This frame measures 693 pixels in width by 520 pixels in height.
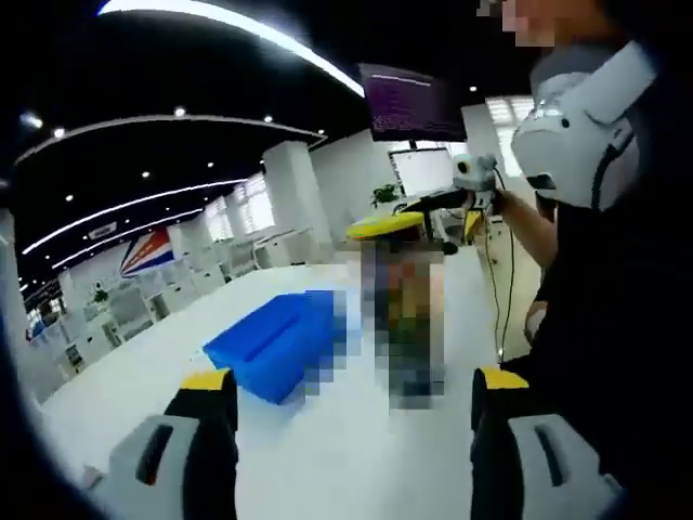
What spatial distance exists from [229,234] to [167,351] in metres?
6.520

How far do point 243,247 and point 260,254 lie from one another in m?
0.354

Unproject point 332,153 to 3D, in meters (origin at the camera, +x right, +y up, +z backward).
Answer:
(-0.498, 2.560, -4.812)

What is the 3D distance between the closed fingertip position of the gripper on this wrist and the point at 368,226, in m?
0.103

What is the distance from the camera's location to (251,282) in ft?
3.369

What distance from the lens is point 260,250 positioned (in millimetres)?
2976

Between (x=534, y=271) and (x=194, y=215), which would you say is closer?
(x=534, y=271)

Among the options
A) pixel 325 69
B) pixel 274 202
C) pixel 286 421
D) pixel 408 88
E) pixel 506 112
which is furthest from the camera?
pixel 274 202

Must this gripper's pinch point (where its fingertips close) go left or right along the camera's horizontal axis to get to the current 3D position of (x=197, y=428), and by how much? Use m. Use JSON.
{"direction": "left", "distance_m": 0.049}

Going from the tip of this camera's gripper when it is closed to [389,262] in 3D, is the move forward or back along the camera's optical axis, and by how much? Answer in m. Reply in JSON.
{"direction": "forward", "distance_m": 0.063}

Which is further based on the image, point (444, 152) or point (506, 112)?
point (506, 112)

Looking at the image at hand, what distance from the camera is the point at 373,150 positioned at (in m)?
4.473

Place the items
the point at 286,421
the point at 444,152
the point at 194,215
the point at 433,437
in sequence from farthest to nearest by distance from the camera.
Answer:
the point at 194,215
the point at 444,152
the point at 286,421
the point at 433,437

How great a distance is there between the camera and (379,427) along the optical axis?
20.8cm

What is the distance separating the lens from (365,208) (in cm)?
489.4

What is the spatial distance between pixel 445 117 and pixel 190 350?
1.346 metres

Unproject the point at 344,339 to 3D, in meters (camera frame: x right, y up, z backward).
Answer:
(-0.018, -0.139, -0.409)

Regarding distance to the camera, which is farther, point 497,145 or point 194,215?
point 194,215

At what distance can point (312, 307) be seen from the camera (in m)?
0.460

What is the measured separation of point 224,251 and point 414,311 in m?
2.802

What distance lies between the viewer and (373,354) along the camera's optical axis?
0.347 m

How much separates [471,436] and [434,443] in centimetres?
3.9

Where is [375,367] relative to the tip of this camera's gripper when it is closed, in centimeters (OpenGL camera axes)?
(3.3, -10.2, -18.9)

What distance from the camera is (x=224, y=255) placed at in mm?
2471

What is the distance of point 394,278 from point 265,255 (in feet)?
10.163

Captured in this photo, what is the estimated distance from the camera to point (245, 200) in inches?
213.61

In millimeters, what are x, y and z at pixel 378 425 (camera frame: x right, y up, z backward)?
(27, -182, -211)
